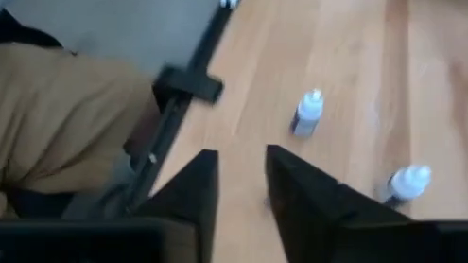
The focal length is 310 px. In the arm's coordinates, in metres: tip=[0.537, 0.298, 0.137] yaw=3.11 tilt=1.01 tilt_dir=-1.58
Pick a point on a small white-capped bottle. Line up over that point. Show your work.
Small white-capped bottle: at (309, 111)
Where the gripper would land: (237, 242)
Gap right in the picture ≈ 0.057 m
Gap up in the picture ≈ 0.082 m
Picture right, in the arm's axes = (cos(yaw), sin(yaw)) = (cos(3.11), sin(3.11)) = (-1.000, 0.032)
Picture up, in the arm's axes = (-sin(yaw), cos(yaw)) = (-0.032, -1.000)
Move = gap right * picture right + gap up * picture up = 0.057 * (-1.000, 0.032) + 0.082 * (-0.032, -1.000) = (-0.060, -0.080) m
Goal = tip + move = (0.537, 0.298) + (-0.060, -0.080) = (0.477, 0.218) m
Length of the move = sqrt((-0.060)^2 + (-0.080)^2) = 0.100 m
Lined up before the move (within 0.02 m)? 0.100 >= 0.02, so no
